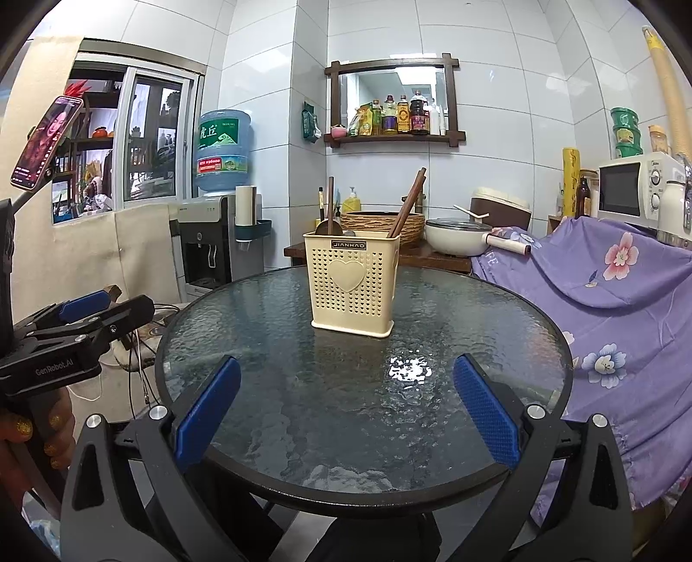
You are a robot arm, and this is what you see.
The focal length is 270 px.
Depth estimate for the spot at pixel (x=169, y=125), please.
About 992mm

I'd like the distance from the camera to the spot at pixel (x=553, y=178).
About 1034mm

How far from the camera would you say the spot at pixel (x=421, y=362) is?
About 343mm

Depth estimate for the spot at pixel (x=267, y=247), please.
About 1277mm

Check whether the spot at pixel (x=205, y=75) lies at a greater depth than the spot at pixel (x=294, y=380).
Yes

